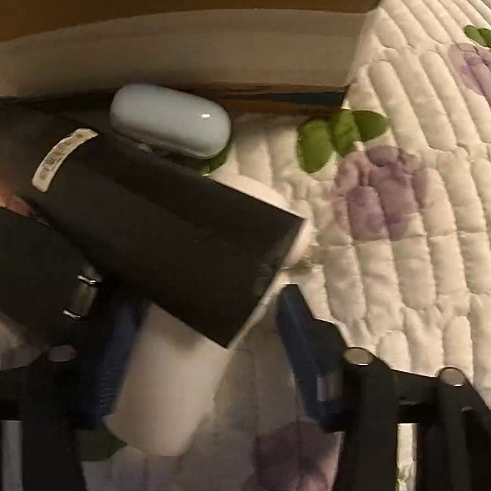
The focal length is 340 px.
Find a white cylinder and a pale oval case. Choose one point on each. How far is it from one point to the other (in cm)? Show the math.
White cylinder: at (173, 382), depth ≈ 9.0 cm
Pale oval case: at (170, 121), depth ≈ 11.9 cm
Difference in the image plane ≈ 8.2 cm
Depth difference = 11.9 - 9.0 = 2.9 cm
Total distance = √(difference in the image plane² + depth difference²) = √(8.2² + 2.9²) = 8.7 cm
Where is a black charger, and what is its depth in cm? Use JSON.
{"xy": [24, 267], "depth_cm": 10.1}
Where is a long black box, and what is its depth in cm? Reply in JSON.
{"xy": [156, 217], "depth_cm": 8.7}
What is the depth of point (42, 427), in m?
0.05
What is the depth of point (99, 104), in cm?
14.1
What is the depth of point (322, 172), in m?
0.14
